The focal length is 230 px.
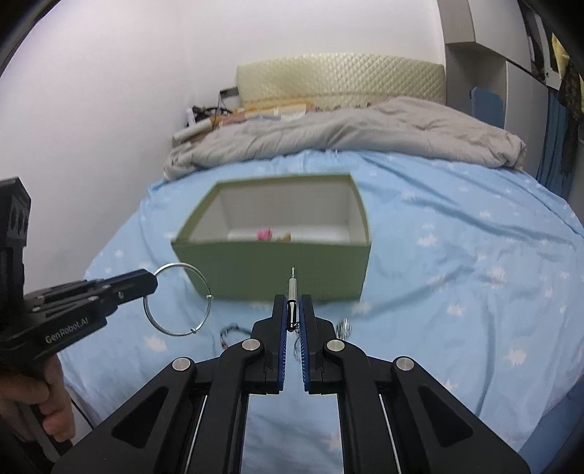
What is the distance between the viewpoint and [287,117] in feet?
4.33

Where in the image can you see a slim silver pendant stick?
(292, 288)

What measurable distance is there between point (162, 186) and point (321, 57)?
1536mm

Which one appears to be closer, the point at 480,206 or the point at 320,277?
the point at 320,277

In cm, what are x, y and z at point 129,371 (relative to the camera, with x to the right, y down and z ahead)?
(-23.2, 18.4, 22.1)

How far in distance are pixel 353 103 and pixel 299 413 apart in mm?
1901

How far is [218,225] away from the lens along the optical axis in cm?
39.7

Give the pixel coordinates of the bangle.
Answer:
(178, 298)

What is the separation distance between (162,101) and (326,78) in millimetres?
1254

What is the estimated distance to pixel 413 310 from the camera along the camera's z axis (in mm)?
259

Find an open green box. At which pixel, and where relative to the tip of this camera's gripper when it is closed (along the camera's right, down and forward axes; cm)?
[278, 269], offset (-1.5, -0.6, 13.4)

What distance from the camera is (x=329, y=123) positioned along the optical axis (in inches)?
28.35

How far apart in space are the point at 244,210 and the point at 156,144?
51.54 inches

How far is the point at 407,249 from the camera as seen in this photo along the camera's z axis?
1.138 feet

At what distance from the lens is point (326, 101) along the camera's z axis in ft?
4.94

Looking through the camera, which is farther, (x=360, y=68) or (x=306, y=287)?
(x=360, y=68)

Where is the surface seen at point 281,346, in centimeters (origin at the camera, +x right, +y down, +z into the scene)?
(-0.3, 4.0, 8.1)

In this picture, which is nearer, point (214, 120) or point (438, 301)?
point (438, 301)

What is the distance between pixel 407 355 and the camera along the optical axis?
0.704 feet

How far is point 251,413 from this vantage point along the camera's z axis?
7.37 inches
